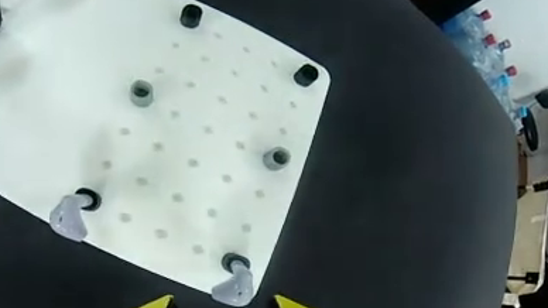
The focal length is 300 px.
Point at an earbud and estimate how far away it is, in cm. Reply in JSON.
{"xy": [232, 284], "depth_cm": 12.3}
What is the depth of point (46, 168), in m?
0.13
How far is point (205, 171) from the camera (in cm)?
15.6
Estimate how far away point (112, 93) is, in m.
0.14
